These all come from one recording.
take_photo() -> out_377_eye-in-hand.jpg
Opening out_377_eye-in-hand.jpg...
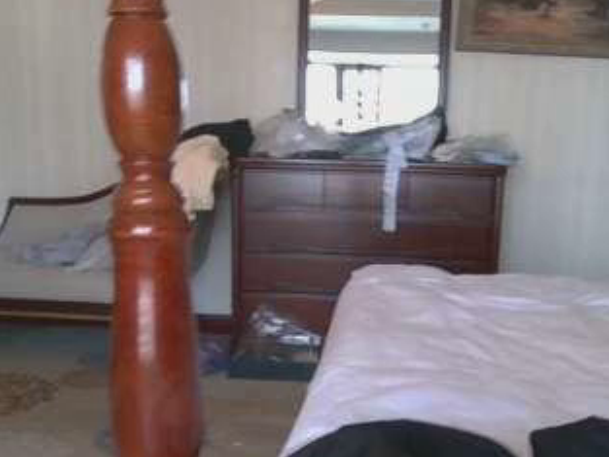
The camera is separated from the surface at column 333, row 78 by 3.8 meters.
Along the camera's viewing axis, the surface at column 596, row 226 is 3.7 meters out.
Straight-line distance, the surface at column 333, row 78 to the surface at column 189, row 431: 3.1 meters.
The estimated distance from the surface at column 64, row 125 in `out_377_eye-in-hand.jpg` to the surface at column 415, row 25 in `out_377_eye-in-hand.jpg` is 1.8 meters.
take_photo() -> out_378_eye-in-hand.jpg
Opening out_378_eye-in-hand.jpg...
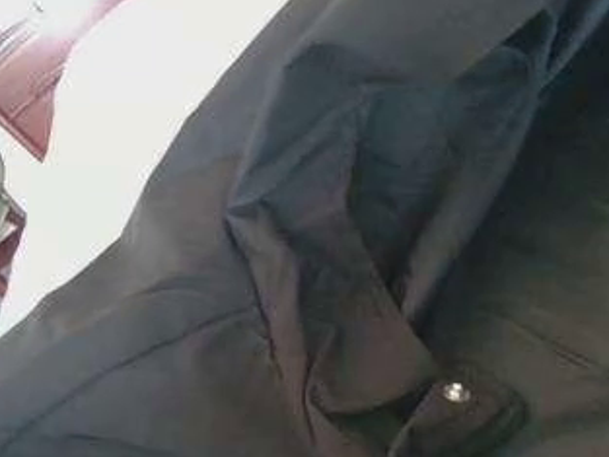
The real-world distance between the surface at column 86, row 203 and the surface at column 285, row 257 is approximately 0.4 meters.
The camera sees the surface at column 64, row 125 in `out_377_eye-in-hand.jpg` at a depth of 4.0 meters.
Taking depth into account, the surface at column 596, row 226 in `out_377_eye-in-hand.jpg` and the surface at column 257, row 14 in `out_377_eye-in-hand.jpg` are 1.9 meters apart.
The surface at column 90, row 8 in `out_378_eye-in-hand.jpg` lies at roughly 2.9 meters from the camera.
